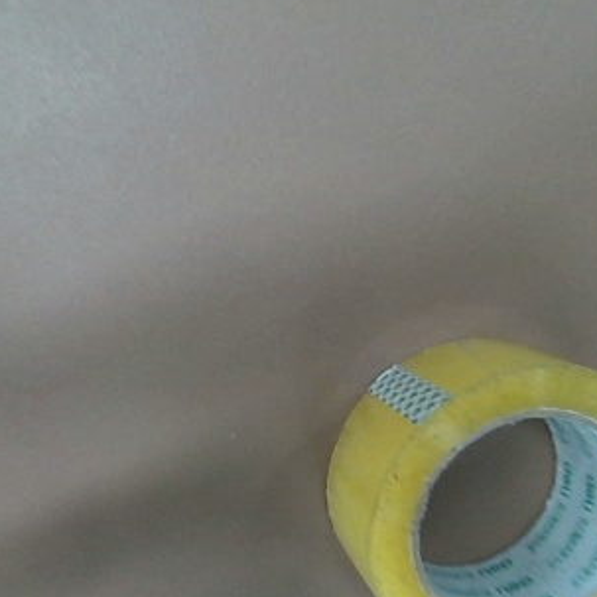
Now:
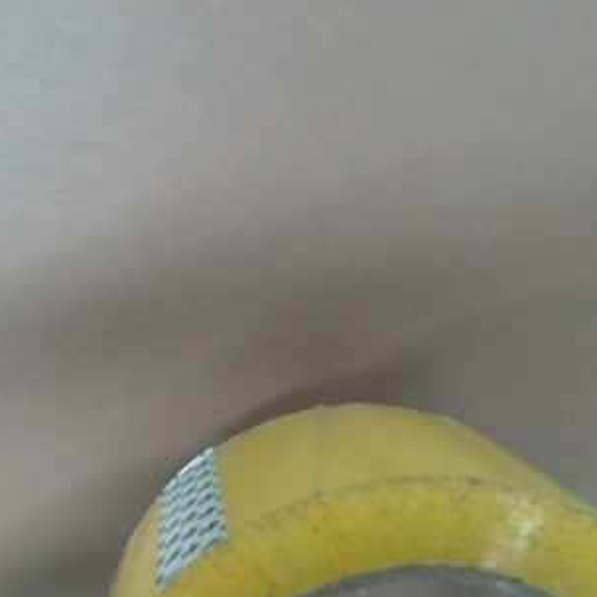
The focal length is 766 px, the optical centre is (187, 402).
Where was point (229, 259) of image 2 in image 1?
[389, 161]
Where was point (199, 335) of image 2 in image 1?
[366, 220]
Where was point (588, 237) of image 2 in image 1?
out of view
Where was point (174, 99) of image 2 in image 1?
[353, 41]
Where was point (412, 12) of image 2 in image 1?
out of view
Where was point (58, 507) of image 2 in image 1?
[258, 356]
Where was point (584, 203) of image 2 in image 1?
out of view
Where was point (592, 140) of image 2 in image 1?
out of view
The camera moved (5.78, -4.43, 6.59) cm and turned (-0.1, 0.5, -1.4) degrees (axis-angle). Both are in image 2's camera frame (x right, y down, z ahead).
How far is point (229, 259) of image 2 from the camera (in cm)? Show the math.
Same point in image 1: (389, 161)
Lens distortion: small
Without the rotation = (389, 161) rotated by (0.1, -0.5, 1.4) degrees = (388, 165)
Parallax in x = 388 - 229 = 159 px
Pixels from centre = 388 - 187 = 201 px
Depth = (focal length * move right - pixels from centre * move ahead) / parallax = (766 * 5.78 - 201 * 6.59) / 159 = (4427.48 - 1324.59) / 159 = 3102.89 / 159 = 19.5 cm
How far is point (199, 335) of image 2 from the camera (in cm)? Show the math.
Same point in image 1: (366, 220)
Lens distortion: small
Without the rotation = (366, 220) rotated by (0.1, -0.5, 1.4) degrees = (363, 223)
Parallax in x = 363 - 199 = 164 px
Pixels from centre = 363 - 187 = 176 px
Depth = (focal length * move right - pixels from centre * move ahead) / parallax = (766 * 5.78 - 176 * 6.59) / 164 = (4427.48 - 1159.84) / 164 = 3267.64 / 164 = 19.9 cm
